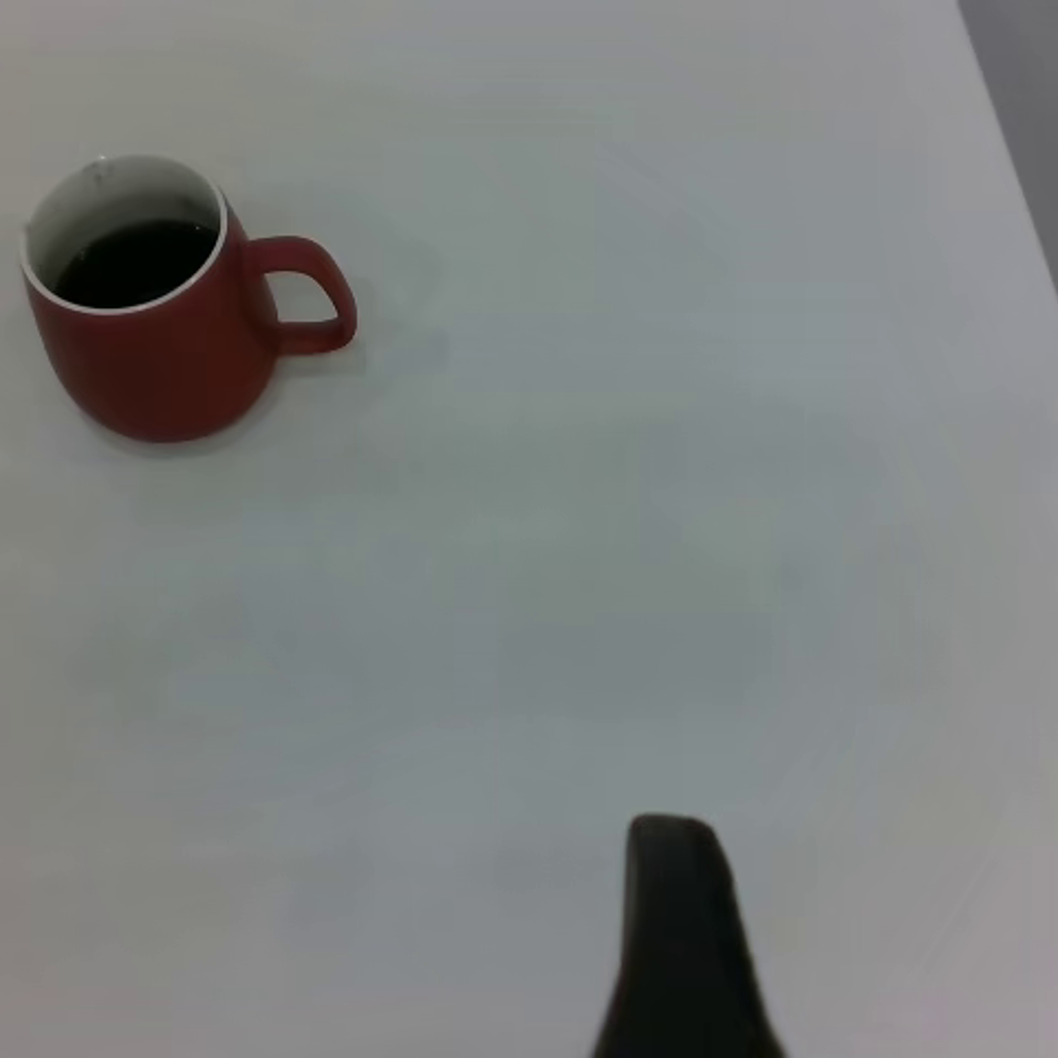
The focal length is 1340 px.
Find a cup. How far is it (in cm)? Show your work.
Pixel: (157, 351)
Endpoints: (90, 164), (254, 405)
Apparent span = sqrt((254 - 90)**2 + (405 - 164)**2) = 292 px
Real span ~ 11.3 cm
Distance from the camera = focal length * real span / apparent span = 1340 * 11.3 / 292 = 51.9 cm
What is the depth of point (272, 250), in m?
0.529
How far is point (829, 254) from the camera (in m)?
0.619
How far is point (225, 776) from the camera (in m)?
0.504
